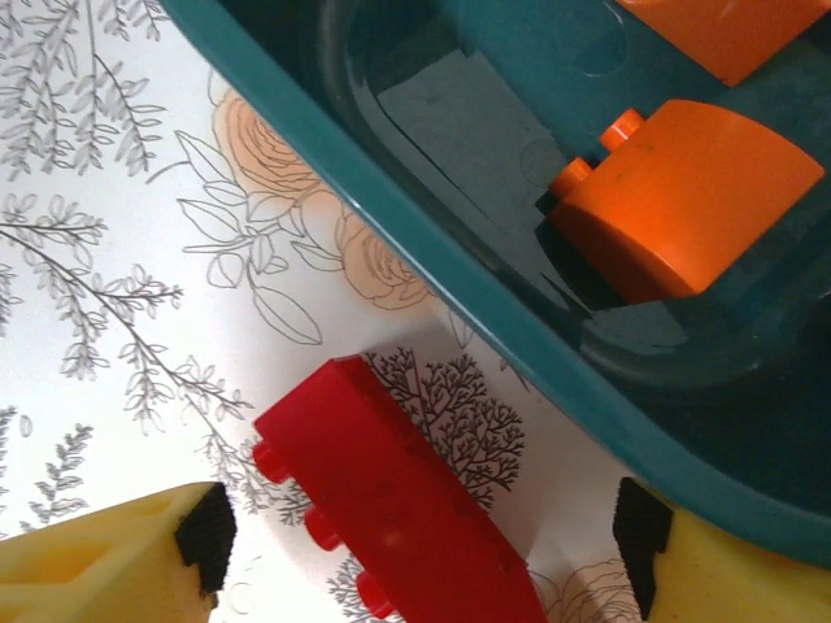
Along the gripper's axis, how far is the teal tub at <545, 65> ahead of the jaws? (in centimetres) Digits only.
6.5
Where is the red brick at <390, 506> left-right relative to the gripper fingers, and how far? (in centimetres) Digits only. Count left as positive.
0.6
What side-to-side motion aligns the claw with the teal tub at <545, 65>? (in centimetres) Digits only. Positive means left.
-3.0
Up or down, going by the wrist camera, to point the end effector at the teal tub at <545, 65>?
up
